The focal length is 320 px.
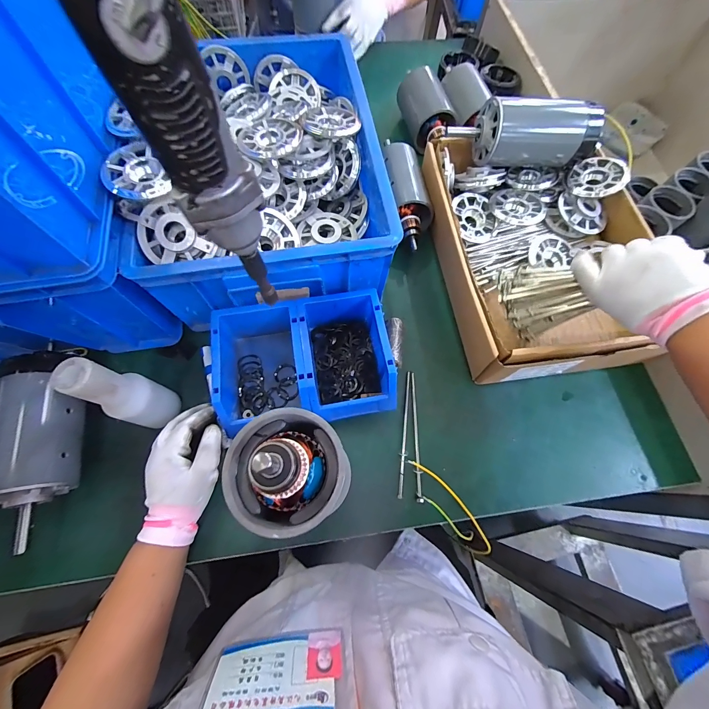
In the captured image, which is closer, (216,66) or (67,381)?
(67,381)

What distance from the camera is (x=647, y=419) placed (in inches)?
17.15

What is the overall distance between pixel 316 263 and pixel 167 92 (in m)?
0.234

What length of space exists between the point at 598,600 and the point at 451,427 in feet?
1.253

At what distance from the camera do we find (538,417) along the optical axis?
43.3 centimetres

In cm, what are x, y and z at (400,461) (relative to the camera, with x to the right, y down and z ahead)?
(5.8, 13.4, 39.8)

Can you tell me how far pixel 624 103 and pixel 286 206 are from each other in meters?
1.199

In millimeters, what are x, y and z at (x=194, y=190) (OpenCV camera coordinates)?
(-81, -83, 160)

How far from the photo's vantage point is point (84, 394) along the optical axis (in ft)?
0.978

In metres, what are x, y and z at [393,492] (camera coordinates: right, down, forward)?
(0.048, 0.167, 0.385)

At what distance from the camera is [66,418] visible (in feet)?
1.245

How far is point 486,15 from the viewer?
75.2 cm

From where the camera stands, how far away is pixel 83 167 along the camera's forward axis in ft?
1.095

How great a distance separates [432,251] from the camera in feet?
1.713

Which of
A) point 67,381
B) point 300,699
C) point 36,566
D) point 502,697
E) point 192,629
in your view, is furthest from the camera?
point 192,629

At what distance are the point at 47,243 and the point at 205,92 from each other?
246mm

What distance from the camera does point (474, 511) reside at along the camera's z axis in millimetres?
387

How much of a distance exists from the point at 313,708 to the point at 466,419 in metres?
0.319

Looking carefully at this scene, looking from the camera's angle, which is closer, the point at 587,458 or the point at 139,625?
the point at 139,625

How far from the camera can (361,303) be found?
1.408 feet

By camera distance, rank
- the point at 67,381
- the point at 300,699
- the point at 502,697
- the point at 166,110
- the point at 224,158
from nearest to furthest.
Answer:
1. the point at 166,110
2. the point at 224,158
3. the point at 502,697
4. the point at 300,699
5. the point at 67,381

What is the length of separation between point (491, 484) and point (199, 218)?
1.371 feet
